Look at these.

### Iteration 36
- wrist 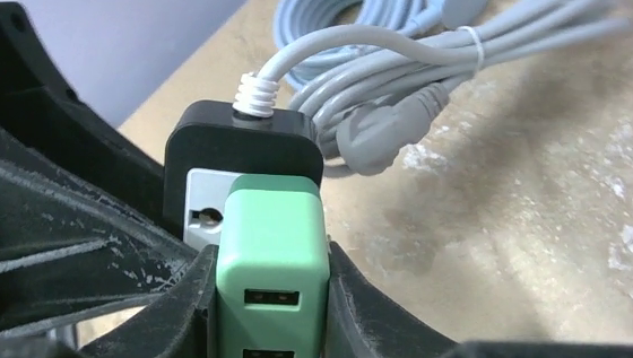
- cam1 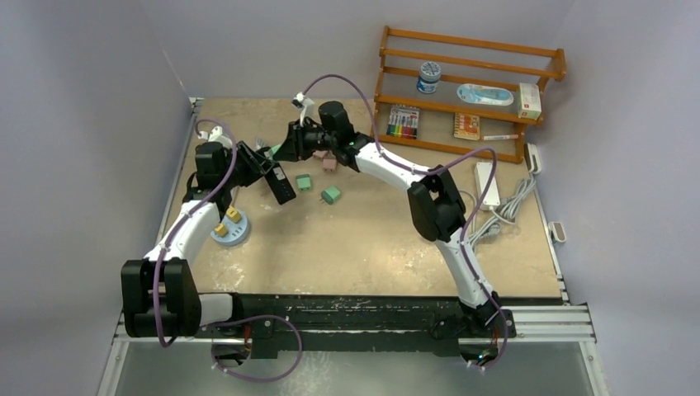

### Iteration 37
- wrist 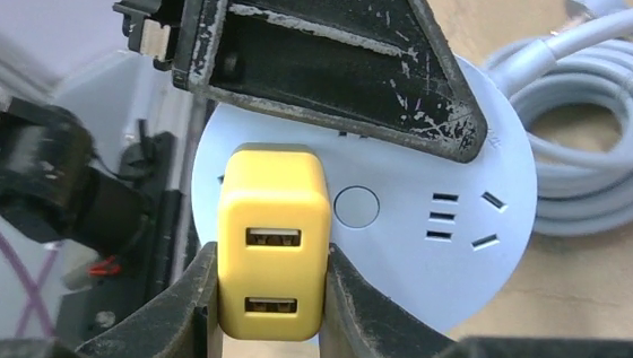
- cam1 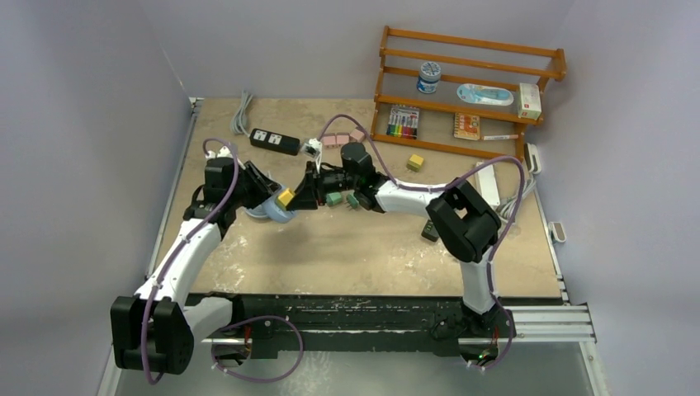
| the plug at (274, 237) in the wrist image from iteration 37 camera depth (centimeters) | 11.0 |
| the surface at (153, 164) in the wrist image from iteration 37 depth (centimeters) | 46.5 |
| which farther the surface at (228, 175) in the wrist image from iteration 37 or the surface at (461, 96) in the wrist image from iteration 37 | surface at (461, 96) in the wrist image from iteration 37 |
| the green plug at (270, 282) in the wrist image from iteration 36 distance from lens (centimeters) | 10.9 |
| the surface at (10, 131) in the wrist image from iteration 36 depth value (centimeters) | 17.0 |
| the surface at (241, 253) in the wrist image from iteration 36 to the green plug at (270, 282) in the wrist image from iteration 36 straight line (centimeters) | 0.9 |
